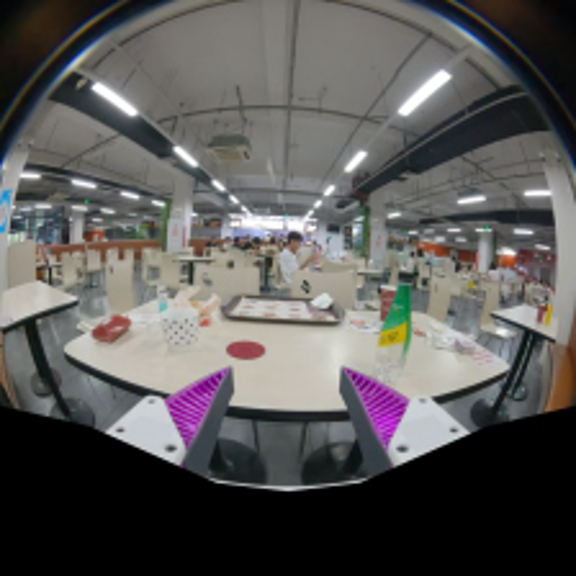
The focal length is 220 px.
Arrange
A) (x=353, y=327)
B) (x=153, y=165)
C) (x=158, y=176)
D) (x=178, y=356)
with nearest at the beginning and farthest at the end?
(x=178, y=356)
(x=353, y=327)
(x=153, y=165)
(x=158, y=176)

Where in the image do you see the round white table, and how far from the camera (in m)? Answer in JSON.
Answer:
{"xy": [297, 374], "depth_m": 0.406}

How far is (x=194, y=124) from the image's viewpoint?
328.7cm

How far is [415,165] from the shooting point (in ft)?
11.59

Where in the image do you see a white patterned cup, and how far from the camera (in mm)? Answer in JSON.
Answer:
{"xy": [178, 327], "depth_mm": 433}

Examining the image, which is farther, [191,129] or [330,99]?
[191,129]

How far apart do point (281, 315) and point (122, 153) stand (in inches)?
217.38

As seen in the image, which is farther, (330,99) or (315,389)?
(330,99)

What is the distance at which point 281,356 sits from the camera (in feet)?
1.57

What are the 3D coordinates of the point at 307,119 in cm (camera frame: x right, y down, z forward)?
(32.9, -308.7, 328.3)

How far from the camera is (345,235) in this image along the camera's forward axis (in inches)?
299.44

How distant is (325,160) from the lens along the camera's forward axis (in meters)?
5.05

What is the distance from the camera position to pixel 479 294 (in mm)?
3861

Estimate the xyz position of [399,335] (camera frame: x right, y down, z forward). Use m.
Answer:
(0.194, 0.086, 0.356)

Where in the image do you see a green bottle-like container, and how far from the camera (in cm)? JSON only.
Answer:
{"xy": [397, 322], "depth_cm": 35.9}

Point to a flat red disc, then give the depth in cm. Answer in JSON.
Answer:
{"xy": [245, 348], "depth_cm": 49.9}

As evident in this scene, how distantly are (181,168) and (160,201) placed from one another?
96.41 inches

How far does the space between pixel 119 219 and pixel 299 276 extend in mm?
8126

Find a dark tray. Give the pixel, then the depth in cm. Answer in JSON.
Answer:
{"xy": [284, 309], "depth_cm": 80.4}

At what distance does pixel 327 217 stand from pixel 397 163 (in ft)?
12.78

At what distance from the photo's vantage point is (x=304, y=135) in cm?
388.1

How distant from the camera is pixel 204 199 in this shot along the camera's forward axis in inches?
281.90
